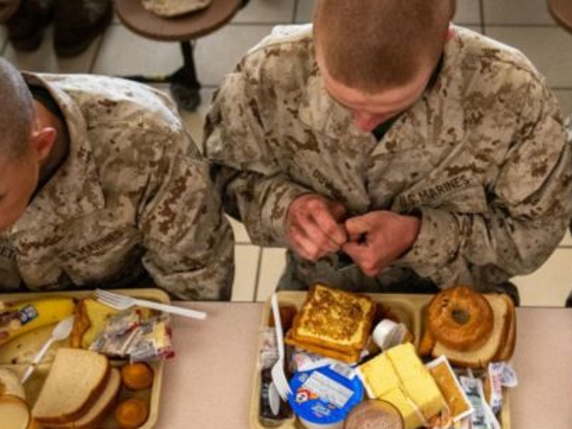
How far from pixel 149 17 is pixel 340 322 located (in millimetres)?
2194

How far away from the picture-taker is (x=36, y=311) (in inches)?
73.7

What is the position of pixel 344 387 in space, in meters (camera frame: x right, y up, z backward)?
(0.12, -0.35, -1.62)

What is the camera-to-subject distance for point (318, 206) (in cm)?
188

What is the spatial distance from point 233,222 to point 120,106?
1.70m

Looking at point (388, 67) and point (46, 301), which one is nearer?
point (388, 67)

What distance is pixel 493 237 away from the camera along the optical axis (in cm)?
193

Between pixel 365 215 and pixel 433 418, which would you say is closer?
pixel 433 418

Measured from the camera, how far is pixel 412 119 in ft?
5.85

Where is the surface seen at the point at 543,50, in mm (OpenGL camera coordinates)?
(1329, 848, -4056)

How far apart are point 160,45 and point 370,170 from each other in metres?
2.75

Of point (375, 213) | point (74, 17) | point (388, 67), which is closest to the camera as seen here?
point (388, 67)

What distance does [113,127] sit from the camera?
1.91 m

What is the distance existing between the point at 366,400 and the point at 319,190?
0.63 metres

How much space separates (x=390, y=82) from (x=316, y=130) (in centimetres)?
38

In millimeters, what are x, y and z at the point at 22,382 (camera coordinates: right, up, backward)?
(-551, -355, -1792)

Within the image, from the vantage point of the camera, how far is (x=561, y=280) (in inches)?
124

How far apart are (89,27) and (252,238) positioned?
8.82ft

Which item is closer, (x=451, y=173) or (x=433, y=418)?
(x=433, y=418)

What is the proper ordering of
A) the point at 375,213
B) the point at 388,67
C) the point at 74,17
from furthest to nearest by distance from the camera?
1. the point at 74,17
2. the point at 375,213
3. the point at 388,67

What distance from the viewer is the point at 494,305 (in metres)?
1.73

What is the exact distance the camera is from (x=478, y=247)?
193cm

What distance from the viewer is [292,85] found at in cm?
186
